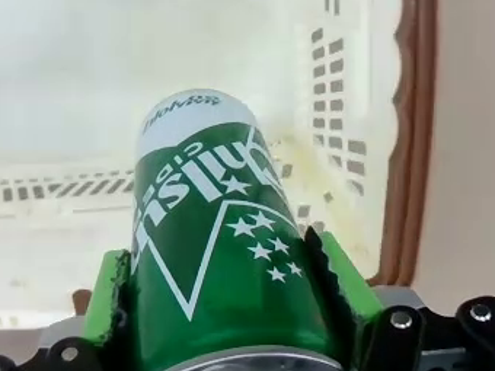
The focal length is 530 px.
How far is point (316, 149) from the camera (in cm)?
35.8
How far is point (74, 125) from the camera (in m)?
0.400
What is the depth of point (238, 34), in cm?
38.4
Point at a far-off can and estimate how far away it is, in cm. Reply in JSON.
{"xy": [235, 345], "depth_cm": 9.7}
